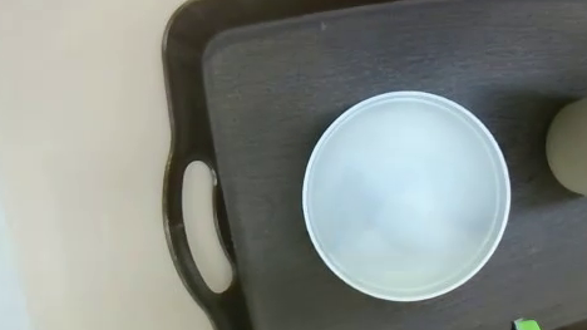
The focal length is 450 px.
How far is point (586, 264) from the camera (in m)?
0.321
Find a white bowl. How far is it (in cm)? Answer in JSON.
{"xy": [407, 195], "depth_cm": 27.3}
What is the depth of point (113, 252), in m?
0.264
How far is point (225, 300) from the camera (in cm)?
27.3
